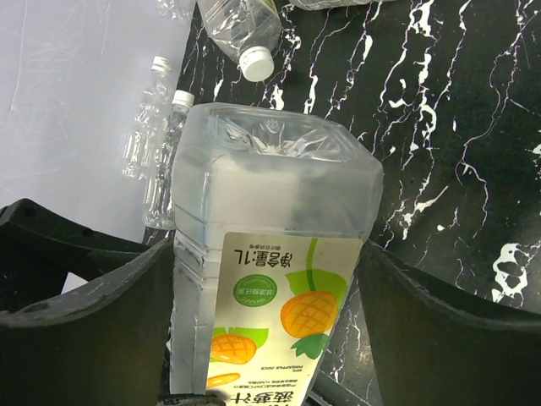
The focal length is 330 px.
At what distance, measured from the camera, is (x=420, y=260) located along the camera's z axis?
31.5cm

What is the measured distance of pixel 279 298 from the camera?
131 mm

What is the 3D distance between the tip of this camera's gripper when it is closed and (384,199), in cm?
22.6

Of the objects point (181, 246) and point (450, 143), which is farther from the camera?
point (450, 143)

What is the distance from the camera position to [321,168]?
0.385 feet

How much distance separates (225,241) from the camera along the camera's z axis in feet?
0.38

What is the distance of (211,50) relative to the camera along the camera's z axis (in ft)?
1.73

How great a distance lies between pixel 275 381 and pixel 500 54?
0.32m

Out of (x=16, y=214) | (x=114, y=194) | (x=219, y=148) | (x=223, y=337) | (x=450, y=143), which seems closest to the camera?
(x=219, y=148)

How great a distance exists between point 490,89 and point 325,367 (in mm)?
325

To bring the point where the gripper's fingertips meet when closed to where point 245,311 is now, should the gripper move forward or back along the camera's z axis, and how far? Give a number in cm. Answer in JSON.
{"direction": "back", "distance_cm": 1.8}

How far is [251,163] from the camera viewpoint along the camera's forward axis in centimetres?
11.1

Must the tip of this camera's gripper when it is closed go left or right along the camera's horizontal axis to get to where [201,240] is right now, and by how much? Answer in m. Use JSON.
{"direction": "left", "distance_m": 0.024}

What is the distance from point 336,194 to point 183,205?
5.6 centimetres

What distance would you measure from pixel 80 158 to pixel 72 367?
0.56 meters

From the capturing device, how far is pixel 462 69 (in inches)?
11.87

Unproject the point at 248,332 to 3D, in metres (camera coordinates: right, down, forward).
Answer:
(-0.010, 0.052, 0.136)

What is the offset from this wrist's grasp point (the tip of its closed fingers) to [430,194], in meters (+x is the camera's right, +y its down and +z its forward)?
(0.151, -0.031, 0.164)

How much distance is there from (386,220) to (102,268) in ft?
0.85

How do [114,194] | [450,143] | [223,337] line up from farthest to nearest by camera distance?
[114,194] > [450,143] > [223,337]

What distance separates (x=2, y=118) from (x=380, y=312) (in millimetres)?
558

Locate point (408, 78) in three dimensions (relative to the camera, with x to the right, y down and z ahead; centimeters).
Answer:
(13.6, -13.0, 33.2)

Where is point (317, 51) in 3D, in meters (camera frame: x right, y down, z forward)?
(0.053, -0.189, 0.401)

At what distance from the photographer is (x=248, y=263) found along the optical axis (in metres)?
0.12

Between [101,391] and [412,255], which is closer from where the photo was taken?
[101,391]

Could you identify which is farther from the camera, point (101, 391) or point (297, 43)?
point (297, 43)

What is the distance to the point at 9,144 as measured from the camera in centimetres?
46.8
